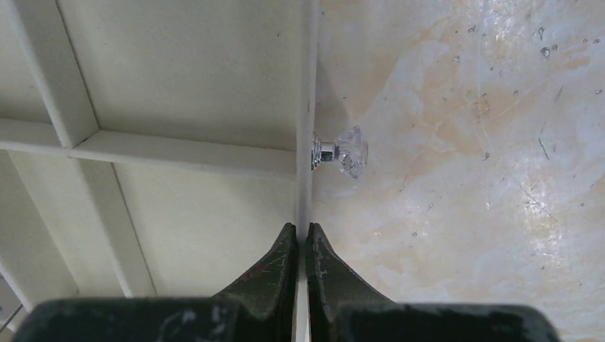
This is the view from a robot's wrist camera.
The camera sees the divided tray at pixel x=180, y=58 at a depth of 0.12m.
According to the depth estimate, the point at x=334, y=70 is 0.13m from the camera.
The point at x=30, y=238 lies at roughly 0.17m from the camera.
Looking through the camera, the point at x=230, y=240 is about 0.17m away.
